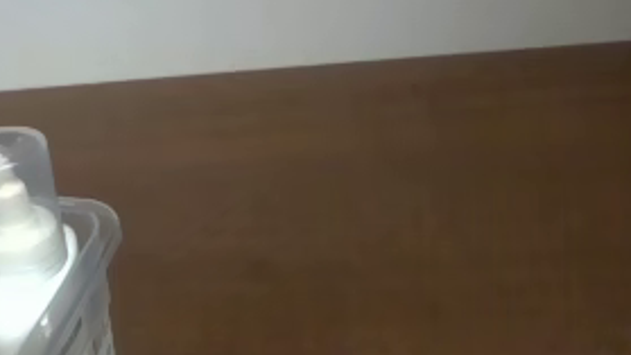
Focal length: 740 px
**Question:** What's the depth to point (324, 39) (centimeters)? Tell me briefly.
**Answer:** The range from the camera to point (324, 39) is 61.5 cm.

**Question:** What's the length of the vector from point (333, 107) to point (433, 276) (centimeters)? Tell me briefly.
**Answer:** Measured in 3D, the distance from point (333, 107) to point (433, 276) is 19.6 cm.

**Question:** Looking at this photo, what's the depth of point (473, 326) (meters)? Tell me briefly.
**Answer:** In this image, the depth of point (473, 326) is roughly 0.354 m.

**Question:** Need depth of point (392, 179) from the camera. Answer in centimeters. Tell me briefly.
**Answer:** The distance between the lens and point (392, 179) is 46.2 cm.

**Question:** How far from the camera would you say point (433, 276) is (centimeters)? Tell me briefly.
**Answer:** Looking through the camera, point (433, 276) is about 38.4 cm away.

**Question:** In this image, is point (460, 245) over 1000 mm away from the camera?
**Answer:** No.

